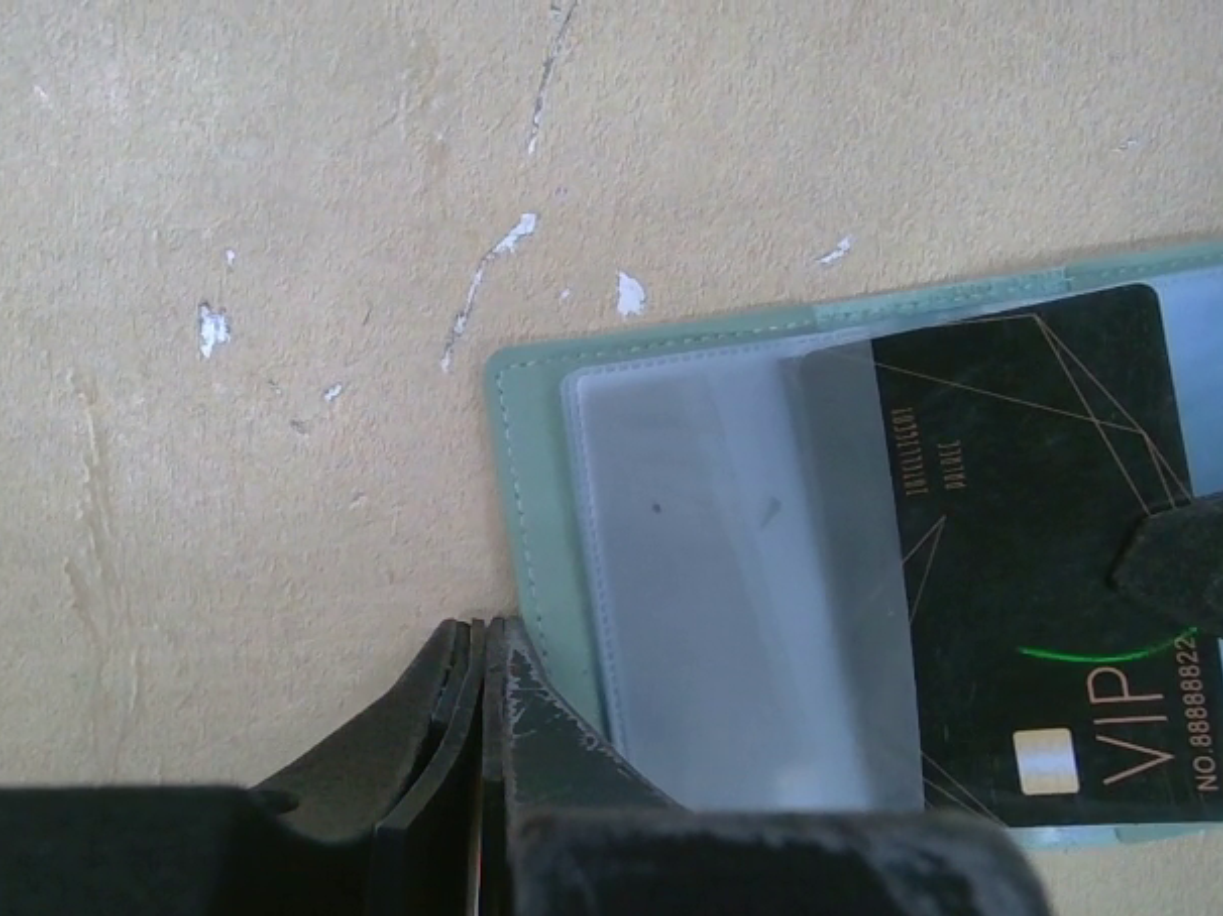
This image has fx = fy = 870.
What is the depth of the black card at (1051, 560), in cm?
14.1
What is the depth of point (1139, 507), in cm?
13.3
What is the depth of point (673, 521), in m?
0.150
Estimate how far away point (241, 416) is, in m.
0.148
